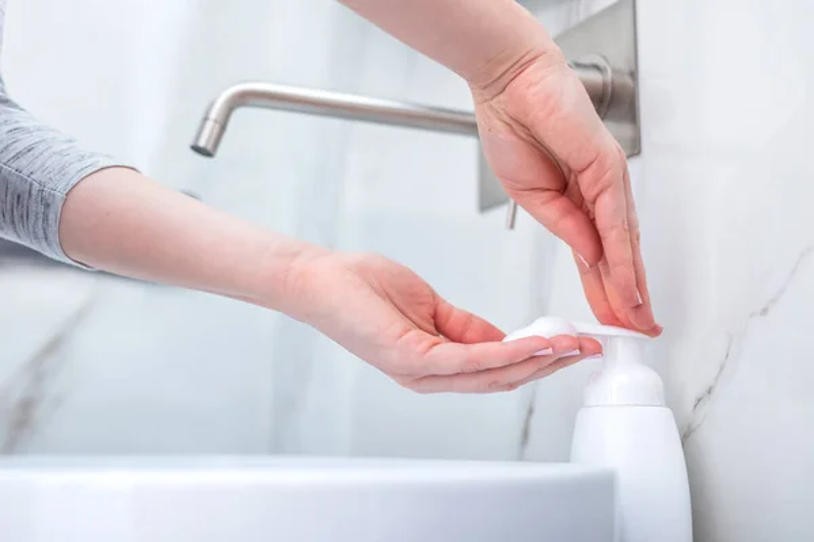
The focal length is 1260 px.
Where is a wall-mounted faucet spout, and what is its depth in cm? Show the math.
Location: (415, 117)
Edges: (204, 117), (635, 113)
Span in pixels = sqrt((635 - 204)^2 + (117 - 113)^2) = 431 px
True span ≈ 23.5 cm
Depth = focal length * true span / span in pixels = 1260 * 23.5 / 431 = 68.7 cm
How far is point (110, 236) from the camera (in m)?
0.593
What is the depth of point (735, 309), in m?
0.603
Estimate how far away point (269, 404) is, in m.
0.883
